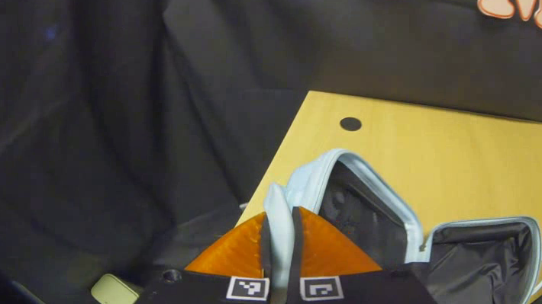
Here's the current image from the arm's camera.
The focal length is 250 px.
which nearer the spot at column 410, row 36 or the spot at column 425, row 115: the spot at column 410, row 36
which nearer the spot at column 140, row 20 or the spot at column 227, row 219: the spot at column 140, row 20
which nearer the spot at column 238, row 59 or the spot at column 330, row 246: the spot at column 330, row 246
